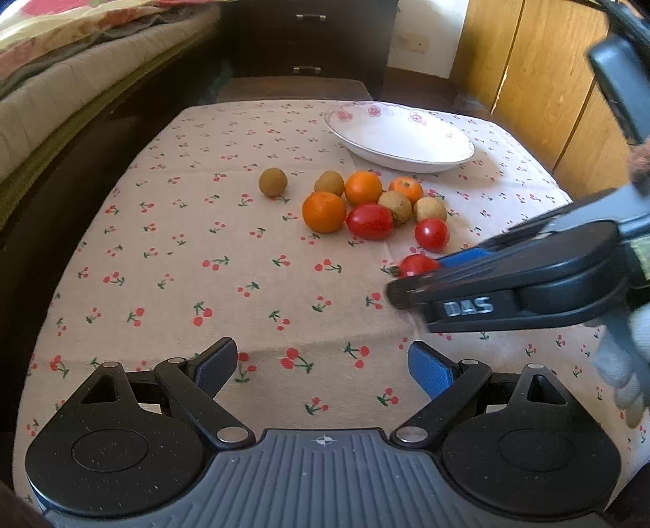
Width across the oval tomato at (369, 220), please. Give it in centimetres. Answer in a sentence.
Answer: Measured across, the oval tomato at (369, 220) comes to 3.7 cm.
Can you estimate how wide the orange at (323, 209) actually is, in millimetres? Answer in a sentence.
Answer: The orange at (323, 209) has a width of 35 mm.
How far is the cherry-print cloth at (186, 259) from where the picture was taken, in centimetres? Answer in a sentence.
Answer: The range from the camera to the cherry-print cloth at (186, 259) is 21.2 cm.
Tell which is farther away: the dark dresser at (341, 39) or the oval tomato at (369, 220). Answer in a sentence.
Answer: Of the dark dresser at (341, 39) and the oval tomato at (369, 220), the one farther from the camera is the dark dresser.
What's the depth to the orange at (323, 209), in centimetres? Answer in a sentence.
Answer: The orange at (323, 209) sits 22.8 cm from the camera.
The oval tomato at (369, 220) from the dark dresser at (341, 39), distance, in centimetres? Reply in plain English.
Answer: Straight-line distance, the oval tomato at (369, 220) to the dark dresser at (341, 39): 93.3 cm.
